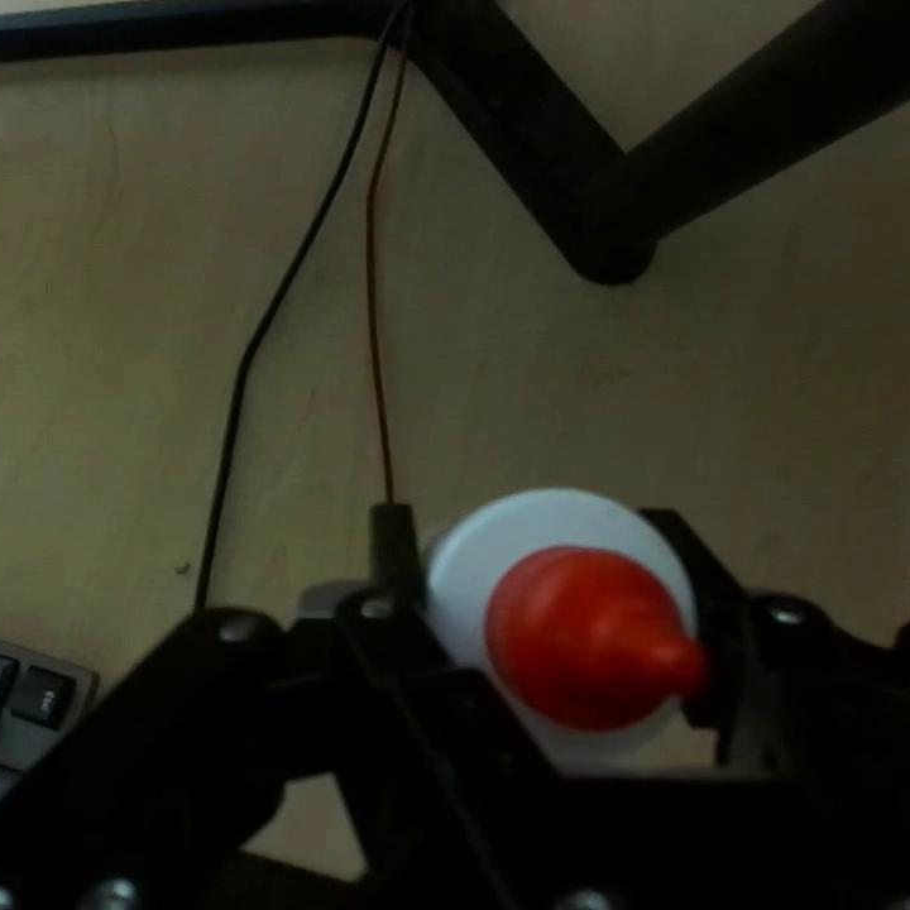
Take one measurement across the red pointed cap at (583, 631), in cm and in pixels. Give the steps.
Actual size ≈ 2.8 cm
Endpoints: (541, 550), (632, 723)
Apparent size = √((632 - 541)² + (723 - 550)²) = 195 px
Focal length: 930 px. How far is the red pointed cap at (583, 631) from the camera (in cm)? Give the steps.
Distance = focal length · actual size / apparent size = 930 · 2.8 / 195 = 13.4 cm
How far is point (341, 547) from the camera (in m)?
0.403
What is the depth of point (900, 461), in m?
0.434
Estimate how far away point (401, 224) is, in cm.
44.4
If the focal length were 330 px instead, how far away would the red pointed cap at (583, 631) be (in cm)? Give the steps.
Distance = focal length · actual size / apparent size = 330 · 2.8 / 195 = 4.7 cm
